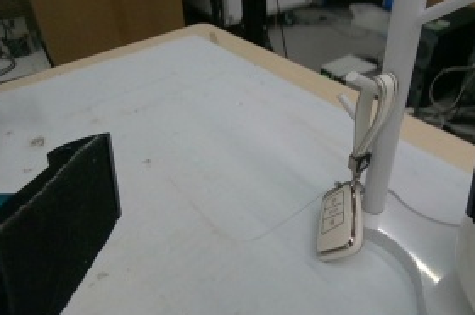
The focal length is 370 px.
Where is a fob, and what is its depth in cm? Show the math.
Pixel: (341, 210)
Edges: (319, 221), (362, 221)
Apparent size = 362 - 319 = 43 px
True size ≈ 3.7 cm
Depth = focal length · true size / apparent size = 370 · 3.7 / 43 = 31.8 cm
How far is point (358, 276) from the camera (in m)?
0.293
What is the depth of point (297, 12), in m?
2.808
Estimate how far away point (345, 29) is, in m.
2.480
